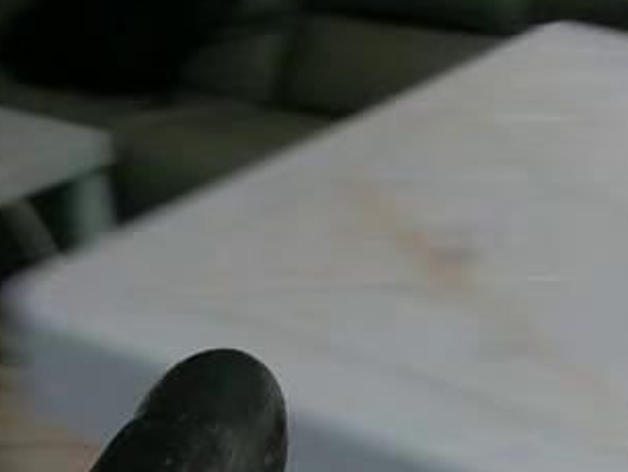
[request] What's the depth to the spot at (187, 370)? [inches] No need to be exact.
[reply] 4 inches
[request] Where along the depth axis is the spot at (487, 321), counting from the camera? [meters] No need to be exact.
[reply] 0.30 meters
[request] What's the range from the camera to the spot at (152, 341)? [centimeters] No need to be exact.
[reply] 27 centimeters
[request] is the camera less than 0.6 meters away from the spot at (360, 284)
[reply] Yes
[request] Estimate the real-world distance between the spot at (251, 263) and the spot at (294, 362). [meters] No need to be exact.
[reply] 0.08 meters
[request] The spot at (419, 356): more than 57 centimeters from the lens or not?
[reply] No
